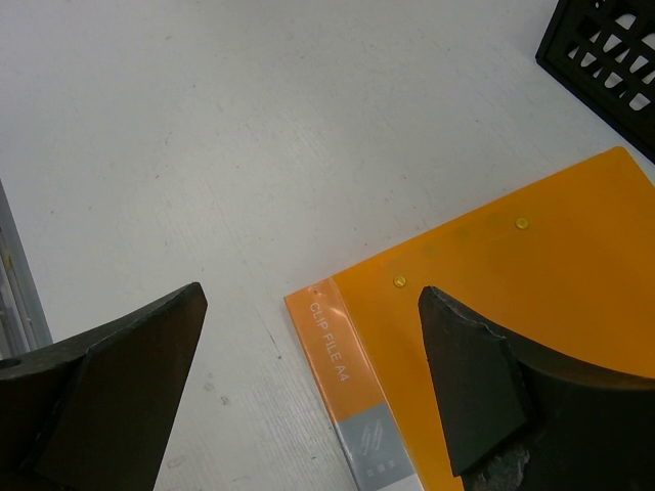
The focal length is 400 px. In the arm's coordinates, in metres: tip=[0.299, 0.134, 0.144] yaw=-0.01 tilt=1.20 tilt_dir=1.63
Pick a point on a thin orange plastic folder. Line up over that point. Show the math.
Thin orange plastic folder: at (554, 260)
Going straight down, the gripper lands at: (348, 330)
Gap right in the picture ≈ 0.130 m
Gap up in the picture ≈ 0.041 m
Picture right, in the arm's axes = (cos(yaw), sin(yaw)) = (cos(-0.01), sin(-0.01)) = (1.000, -0.010)
Picture up, in the arm's axes = (-sin(yaw), cos(yaw)) = (0.010, 1.000)
Move = gap right · picture right + gap up · picture up = 0.130 · (1.000, -0.010) + 0.041 · (0.010, 1.000) = (0.130, 0.040) m
Target = tip + move = (0.299, 0.134) + (0.130, 0.040) = (0.429, 0.174) m
Length of the move = √(0.130² + 0.040²) = 0.136 m
Already lined up (within 0.02 m)? 0.136 ≥ 0.02, so no
